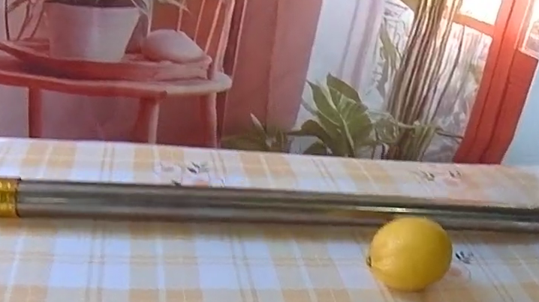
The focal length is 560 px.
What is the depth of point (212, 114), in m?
0.836
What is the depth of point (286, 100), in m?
0.849
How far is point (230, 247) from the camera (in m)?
0.419
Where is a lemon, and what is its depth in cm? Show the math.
Pixel: (410, 251)
Edges: (368, 254), (452, 254)
Span in the image = 452 − 368 = 84 px
Actual span ≈ 6.1 cm
Depth = focal length × actual span ÷ span in the image = 560 × 6.1 ÷ 84 = 40.7 cm
